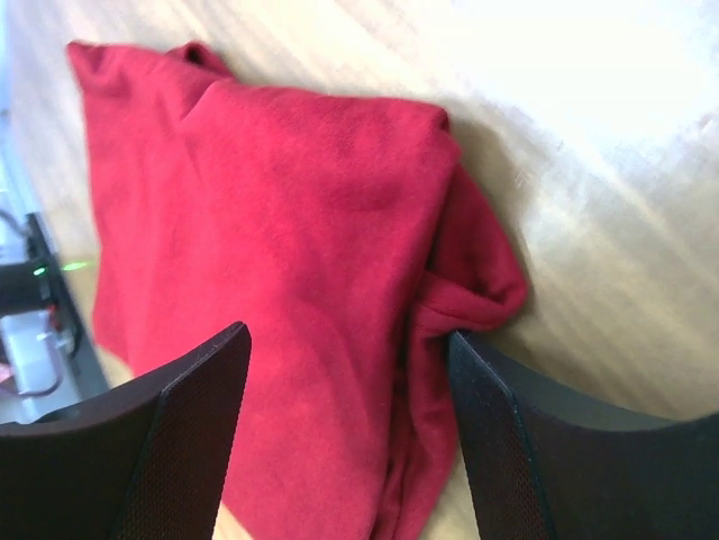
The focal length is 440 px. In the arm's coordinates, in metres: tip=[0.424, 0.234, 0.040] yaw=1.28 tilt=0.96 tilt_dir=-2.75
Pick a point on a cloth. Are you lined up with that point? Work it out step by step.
Cloth: at (326, 222)
Going straight down, the gripper lands at: (349, 329)
Offset right in the image ≈ -0.010 m
Offset up in the image ≈ 0.036 m
Image right, in the arm's axes = (cos(yaw), sin(yaw)) = (cos(1.28), sin(1.28)) = (0.287, 0.958)
Image up, in the arm's axes = (-sin(yaw), cos(yaw)) = (-0.958, 0.287)
Move = offset right × image right + offset up × image up = -0.010 × (0.287, 0.958) + 0.036 × (-0.958, 0.287) = (-0.037, 0.001) m
Target = tip + move = (0.424, 0.234) + (-0.037, 0.001) = (0.387, 0.235) m
Length of the move = √((-0.037)² + 0.001²) = 0.037 m
Lined up (within 0.02 m)? 0.037 ≥ 0.02, so no
